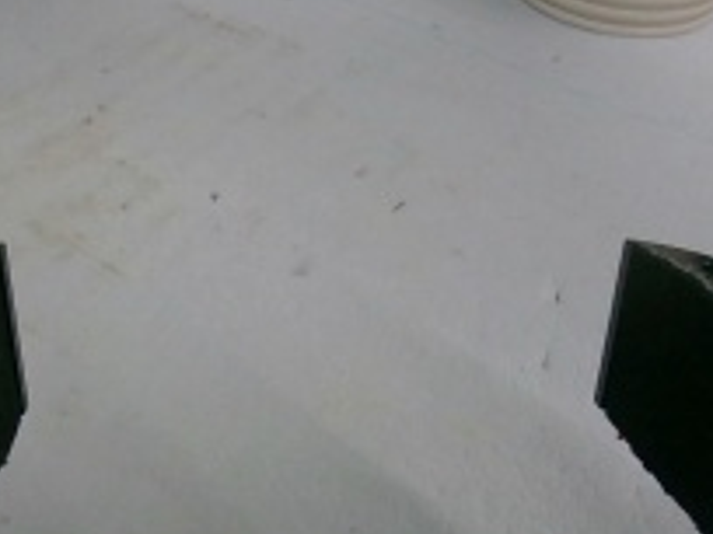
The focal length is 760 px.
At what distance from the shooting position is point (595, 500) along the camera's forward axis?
0.136 metres

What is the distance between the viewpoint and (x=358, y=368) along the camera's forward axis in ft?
0.492

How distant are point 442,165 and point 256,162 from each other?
0.153 ft

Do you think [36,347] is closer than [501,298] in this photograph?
Yes

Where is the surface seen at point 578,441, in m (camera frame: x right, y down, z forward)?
(0.040, 0.032, 0.144)

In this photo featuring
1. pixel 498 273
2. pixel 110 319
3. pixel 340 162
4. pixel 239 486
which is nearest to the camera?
pixel 239 486

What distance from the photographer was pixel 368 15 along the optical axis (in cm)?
24.9

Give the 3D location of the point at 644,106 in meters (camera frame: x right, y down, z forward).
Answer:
(0.078, -0.044, 0.226)

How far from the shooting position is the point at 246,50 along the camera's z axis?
229 millimetres

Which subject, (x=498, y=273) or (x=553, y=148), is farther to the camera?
(x=553, y=148)

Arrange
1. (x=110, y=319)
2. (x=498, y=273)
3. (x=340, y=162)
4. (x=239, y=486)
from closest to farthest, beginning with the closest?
(x=239, y=486) → (x=110, y=319) → (x=498, y=273) → (x=340, y=162)

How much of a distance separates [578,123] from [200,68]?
0.105 m

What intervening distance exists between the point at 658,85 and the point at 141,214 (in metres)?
0.153

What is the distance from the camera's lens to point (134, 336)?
149mm

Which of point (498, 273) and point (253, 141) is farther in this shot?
point (253, 141)

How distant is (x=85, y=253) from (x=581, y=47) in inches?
6.47

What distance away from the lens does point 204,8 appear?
245 millimetres

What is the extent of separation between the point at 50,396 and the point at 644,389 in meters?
0.101

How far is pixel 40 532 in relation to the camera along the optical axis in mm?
118

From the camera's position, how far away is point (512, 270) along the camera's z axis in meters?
0.174

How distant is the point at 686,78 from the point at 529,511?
15.7 cm

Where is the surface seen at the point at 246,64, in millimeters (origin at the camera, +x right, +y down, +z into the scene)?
(-33, -59, 223)

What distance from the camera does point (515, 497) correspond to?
0.134 m
